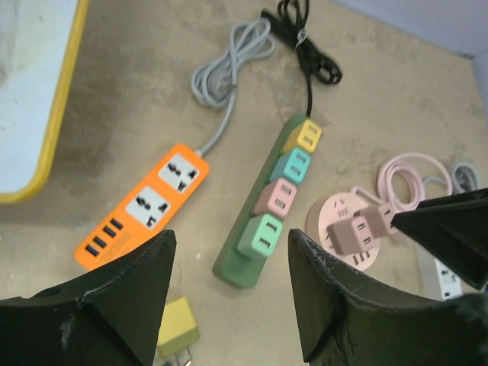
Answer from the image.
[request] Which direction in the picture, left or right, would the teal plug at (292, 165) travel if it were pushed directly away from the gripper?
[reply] right
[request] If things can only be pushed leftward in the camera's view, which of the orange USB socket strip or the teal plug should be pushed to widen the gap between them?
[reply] the orange USB socket strip
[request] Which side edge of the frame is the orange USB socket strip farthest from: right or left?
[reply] right
